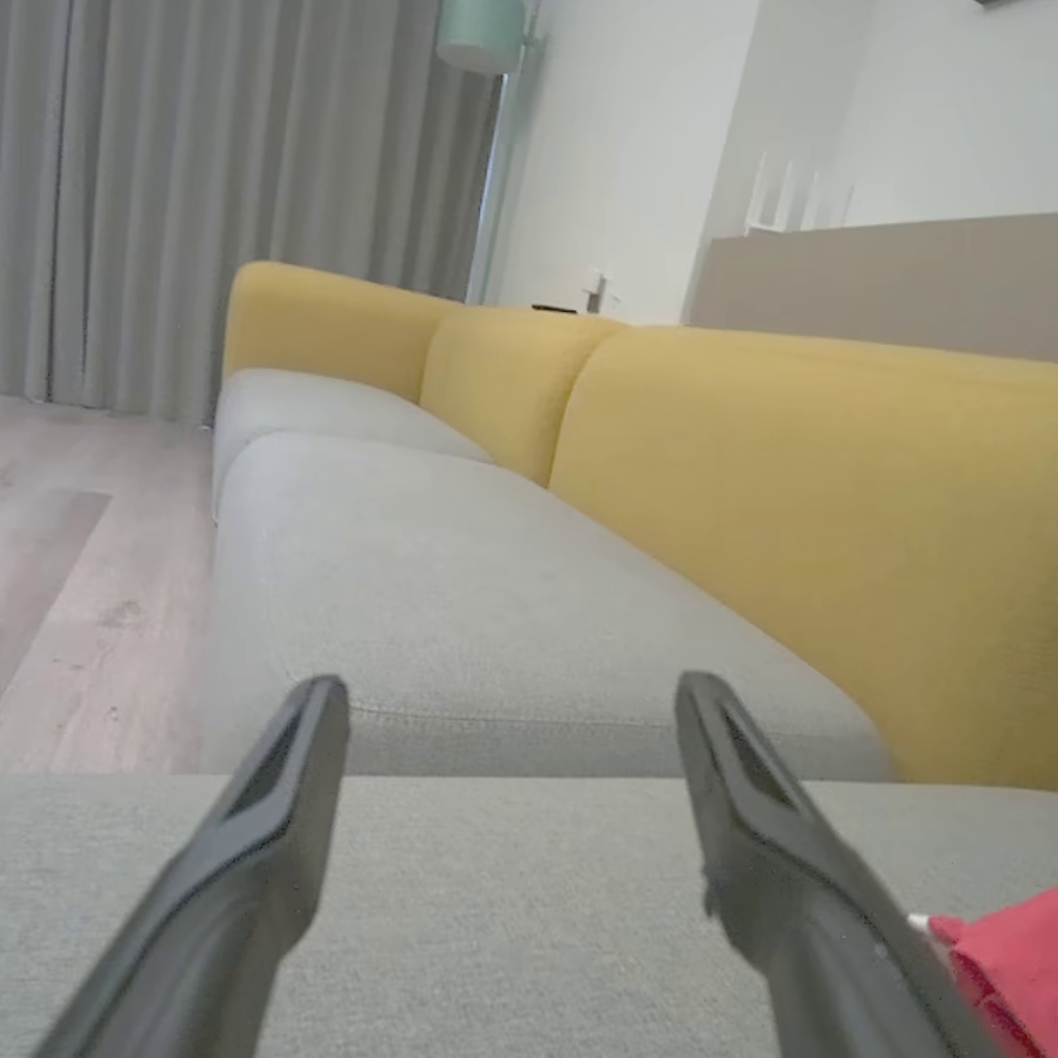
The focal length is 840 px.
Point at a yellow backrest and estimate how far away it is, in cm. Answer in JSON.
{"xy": [1005, 530], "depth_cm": 71.2}
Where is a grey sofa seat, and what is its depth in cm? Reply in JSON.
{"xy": [417, 577], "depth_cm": 75.9}
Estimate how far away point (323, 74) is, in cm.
308.2
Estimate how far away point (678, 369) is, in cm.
128.1
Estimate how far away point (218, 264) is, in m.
3.20
